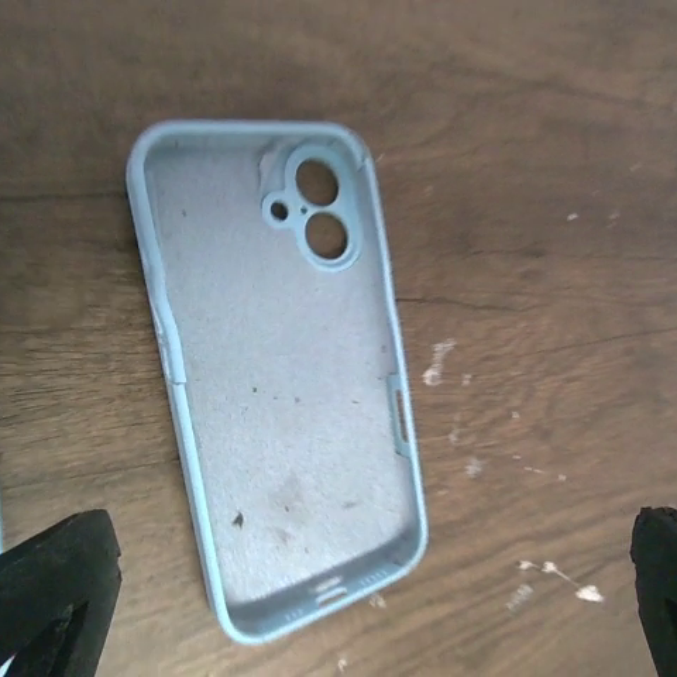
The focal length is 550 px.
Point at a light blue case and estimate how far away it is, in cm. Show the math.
Position in the image: (281, 337)
Edge pixels: (239, 122), (335, 611)
Size in the image = √((335 − 239)² + (611 − 122)²) = 498 px
True size ≈ 15.4 cm
Depth = focal length × true size ÷ size in the image = 550 × 15.4 ÷ 498 = 17.0 cm
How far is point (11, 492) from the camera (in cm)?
13.8
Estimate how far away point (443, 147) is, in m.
0.21
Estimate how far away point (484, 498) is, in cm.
22.8
